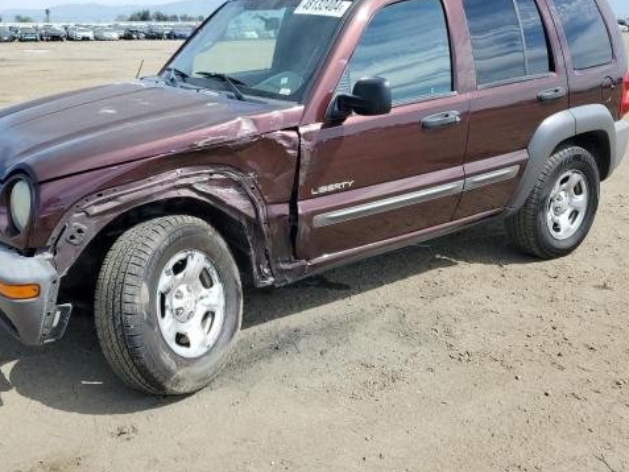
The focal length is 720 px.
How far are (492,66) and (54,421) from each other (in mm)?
3247

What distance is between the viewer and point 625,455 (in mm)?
3110

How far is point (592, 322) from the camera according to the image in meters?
4.36

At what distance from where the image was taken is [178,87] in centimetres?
427

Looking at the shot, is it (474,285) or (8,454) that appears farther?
(474,285)

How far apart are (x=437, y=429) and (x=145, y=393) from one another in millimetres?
1379

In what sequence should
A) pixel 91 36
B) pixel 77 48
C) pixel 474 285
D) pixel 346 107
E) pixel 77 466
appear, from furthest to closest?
1. pixel 91 36
2. pixel 77 48
3. pixel 474 285
4. pixel 346 107
5. pixel 77 466

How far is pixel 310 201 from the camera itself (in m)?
3.81

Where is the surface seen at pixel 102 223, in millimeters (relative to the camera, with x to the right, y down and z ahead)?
(-947, -56, 3155)

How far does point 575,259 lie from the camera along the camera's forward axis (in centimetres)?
539

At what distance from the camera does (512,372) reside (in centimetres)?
378

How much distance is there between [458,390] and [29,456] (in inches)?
78.9

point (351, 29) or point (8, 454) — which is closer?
point (8, 454)

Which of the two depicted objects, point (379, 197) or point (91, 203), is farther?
point (379, 197)

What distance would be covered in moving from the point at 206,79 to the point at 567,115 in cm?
249

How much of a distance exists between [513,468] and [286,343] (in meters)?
1.46

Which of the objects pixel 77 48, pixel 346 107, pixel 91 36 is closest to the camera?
pixel 346 107

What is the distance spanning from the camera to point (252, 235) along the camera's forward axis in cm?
366

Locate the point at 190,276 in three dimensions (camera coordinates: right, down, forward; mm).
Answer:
(-604, 195, 3474)

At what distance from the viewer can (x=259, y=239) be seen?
12.1 feet

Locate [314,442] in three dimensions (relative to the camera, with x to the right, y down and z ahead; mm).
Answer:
(-2, 898, 3167)

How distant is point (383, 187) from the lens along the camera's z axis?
4.09 metres

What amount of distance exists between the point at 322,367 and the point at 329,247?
653 millimetres
